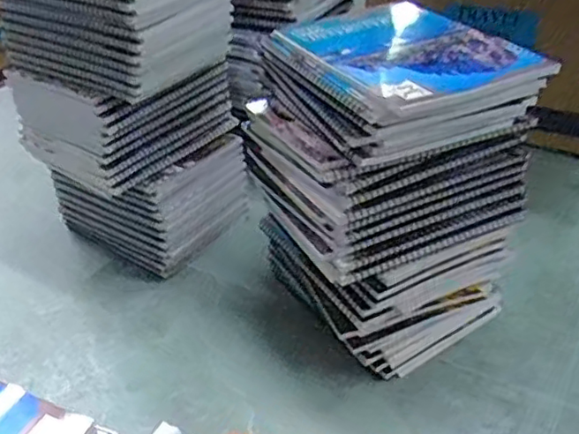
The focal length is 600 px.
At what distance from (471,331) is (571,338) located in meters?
0.104

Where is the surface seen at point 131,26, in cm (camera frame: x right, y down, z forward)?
(-14.1, -17.0, 53.9)

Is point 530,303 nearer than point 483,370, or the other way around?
point 483,370

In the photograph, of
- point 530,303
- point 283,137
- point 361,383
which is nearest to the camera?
point 283,137

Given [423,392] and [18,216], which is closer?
[423,392]

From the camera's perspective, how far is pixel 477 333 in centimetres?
62.4

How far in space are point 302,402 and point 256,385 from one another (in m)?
0.050

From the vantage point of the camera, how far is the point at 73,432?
35.4 centimetres

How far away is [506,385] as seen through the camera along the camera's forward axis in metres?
0.573

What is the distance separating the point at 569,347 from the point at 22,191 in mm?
739

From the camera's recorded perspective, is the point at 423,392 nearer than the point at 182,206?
Yes

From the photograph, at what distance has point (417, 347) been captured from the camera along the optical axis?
1.927 feet

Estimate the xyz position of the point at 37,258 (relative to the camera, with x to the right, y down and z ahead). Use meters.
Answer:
(-0.315, 0.051, 0.750)

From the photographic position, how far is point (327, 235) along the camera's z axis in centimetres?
50.0

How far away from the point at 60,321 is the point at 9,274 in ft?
0.393

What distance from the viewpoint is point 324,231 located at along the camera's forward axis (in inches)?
19.78

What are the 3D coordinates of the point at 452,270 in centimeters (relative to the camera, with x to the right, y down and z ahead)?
(15.0, 4.9, 55.9)

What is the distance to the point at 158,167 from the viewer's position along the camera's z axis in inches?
26.55

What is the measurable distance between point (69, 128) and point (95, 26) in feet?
0.408

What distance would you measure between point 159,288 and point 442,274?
1.074 ft

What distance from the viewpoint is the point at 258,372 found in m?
0.593

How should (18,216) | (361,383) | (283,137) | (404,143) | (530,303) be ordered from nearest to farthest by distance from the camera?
1. (404,143)
2. (283,137)
3. (361,383)
4. (530,303)
5. (18,216)

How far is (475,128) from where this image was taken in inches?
19.24
